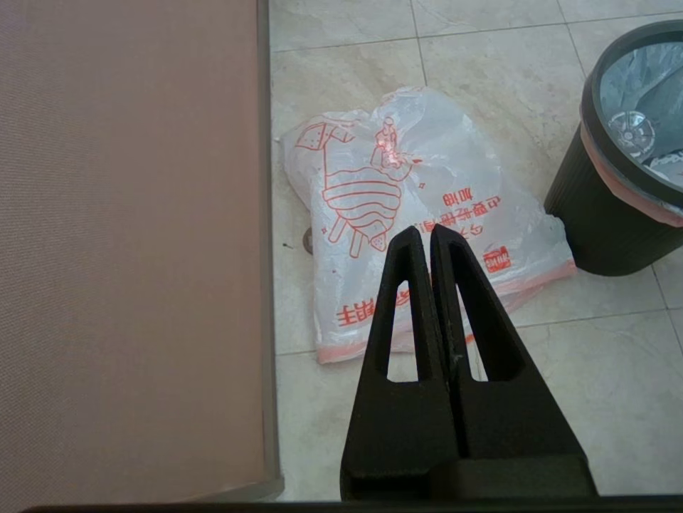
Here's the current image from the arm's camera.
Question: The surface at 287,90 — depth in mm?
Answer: Looks like 951 mm.

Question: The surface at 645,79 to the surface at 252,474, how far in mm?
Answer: I get 674 mm.

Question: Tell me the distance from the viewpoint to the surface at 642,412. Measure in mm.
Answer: I'd say 622 mm.

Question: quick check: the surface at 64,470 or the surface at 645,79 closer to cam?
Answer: That's the surface at 64,470.

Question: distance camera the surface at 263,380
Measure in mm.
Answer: It's roughly 625 mm from the lens.

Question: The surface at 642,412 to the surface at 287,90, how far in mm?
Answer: Estimated: 837 mm.

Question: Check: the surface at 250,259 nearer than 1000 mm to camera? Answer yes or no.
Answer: Yes

